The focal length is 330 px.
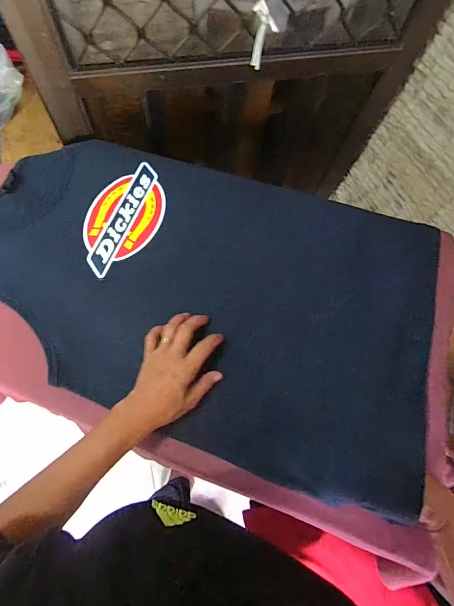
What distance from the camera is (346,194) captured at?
95.5cm

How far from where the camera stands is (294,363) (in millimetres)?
479

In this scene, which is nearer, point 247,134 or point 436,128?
point 436,128

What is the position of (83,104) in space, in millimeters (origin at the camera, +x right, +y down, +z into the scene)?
(-275, -382, 555)

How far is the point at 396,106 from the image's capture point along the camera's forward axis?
0.69m

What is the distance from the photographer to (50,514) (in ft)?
1.19

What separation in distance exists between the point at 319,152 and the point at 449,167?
304 mm

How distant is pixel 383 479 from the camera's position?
16.00 inches

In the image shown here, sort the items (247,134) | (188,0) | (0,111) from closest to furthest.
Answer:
(188,0) < (247,134) < (0,111)

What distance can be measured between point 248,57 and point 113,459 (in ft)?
2.08

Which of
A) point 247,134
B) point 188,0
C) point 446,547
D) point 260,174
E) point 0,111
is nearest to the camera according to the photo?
point 446,547

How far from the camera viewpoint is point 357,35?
529 millimetres

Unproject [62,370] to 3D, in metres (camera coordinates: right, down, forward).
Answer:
(-0.242, 0.091, 0.484)

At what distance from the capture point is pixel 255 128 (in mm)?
755

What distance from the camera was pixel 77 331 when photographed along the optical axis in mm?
502

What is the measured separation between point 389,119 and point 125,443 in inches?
32.07

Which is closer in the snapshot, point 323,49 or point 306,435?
point 306,435

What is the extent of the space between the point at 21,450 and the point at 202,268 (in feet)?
3.85

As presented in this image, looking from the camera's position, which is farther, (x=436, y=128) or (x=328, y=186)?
(x=328, y=186)

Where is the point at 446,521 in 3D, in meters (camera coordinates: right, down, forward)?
(0.216, 0.210, 0.397)

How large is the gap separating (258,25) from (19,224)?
1.713 feet

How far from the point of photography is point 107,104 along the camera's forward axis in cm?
58.7

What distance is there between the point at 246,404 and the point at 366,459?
0.483 feet
